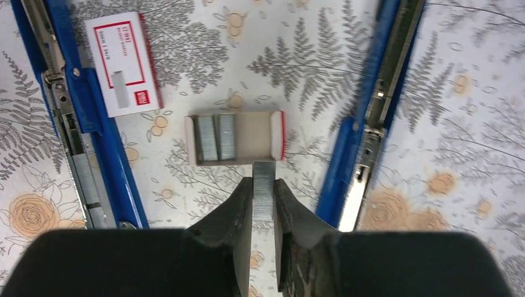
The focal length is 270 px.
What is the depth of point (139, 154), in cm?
21.2
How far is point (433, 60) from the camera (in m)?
0.21
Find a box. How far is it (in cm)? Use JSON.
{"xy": [119, 46], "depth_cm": 18.8}
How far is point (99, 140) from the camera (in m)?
0.20
